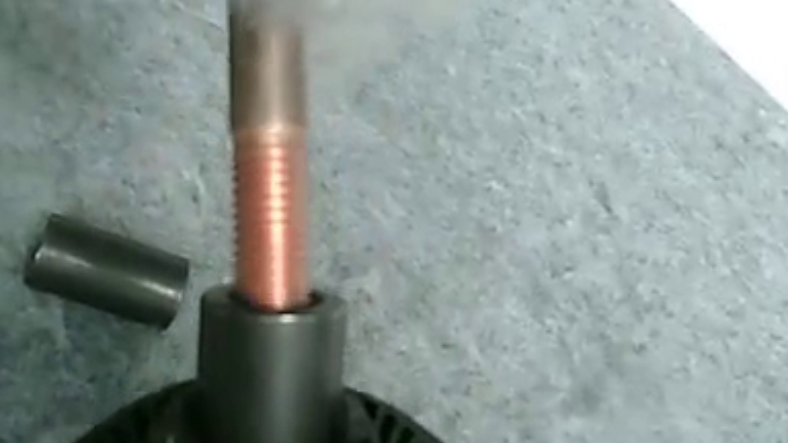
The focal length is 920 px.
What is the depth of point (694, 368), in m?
0.294
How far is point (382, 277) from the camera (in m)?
0.255
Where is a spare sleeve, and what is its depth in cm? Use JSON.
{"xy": [109, 269], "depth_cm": 20.3}
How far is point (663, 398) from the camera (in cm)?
27.8
